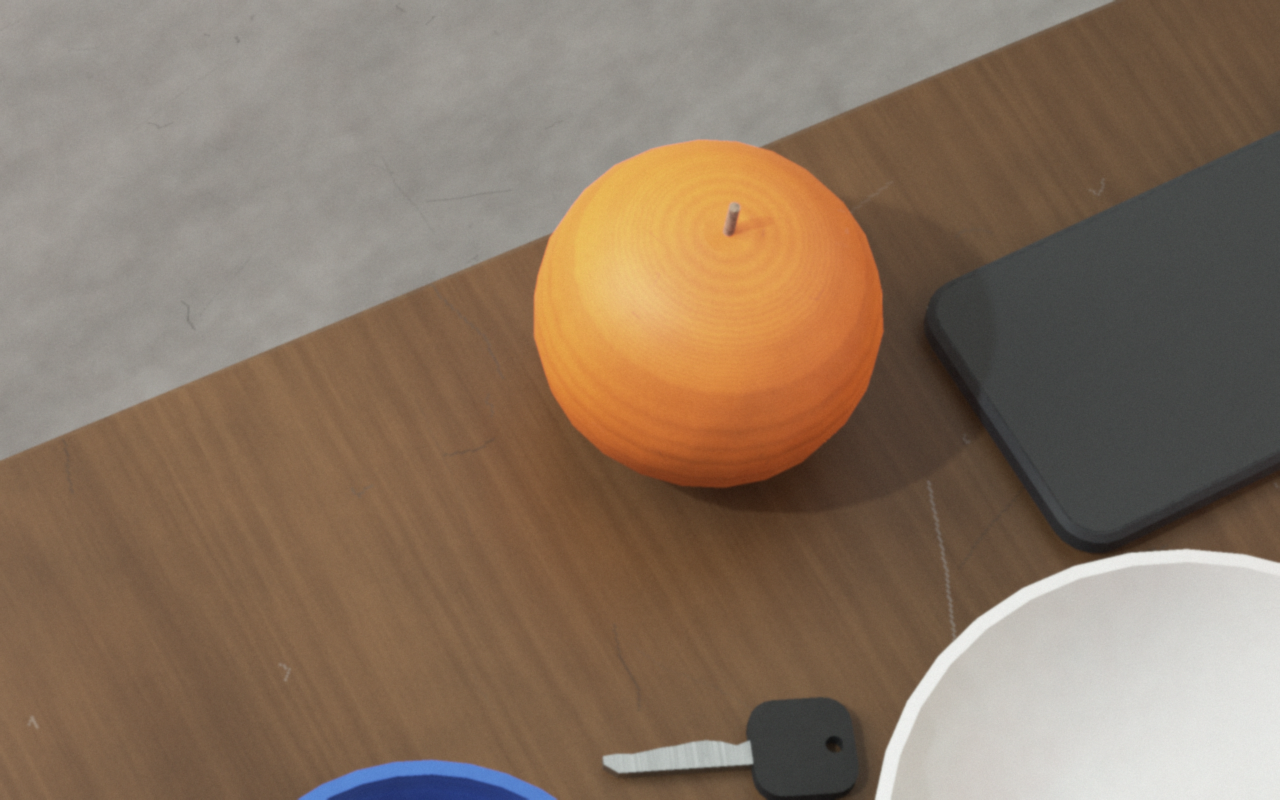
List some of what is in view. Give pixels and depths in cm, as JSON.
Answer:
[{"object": "key", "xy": [768, 751], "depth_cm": 101.5}]

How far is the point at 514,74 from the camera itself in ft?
5.032

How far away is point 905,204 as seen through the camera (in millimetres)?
1090

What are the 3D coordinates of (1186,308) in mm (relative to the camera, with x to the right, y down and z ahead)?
(125, -21, 1076)

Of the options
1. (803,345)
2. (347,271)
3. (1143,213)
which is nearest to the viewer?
(803,345)

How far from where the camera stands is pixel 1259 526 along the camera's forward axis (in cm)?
106.0

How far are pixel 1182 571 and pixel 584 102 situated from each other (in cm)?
59.0

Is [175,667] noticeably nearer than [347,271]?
Yes

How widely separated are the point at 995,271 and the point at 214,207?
1.591 feet

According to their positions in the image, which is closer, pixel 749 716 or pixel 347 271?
pixel 749 716

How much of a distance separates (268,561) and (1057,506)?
0.176 metres

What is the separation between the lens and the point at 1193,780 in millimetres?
1022

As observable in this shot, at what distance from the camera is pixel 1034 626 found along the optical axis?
101.3 cm

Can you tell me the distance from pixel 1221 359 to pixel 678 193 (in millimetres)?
145

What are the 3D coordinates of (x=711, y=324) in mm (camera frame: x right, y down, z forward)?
(15, -16, 993)

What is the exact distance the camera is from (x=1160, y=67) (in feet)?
3.664

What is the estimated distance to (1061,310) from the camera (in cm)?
107.2

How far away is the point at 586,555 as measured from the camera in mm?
1037
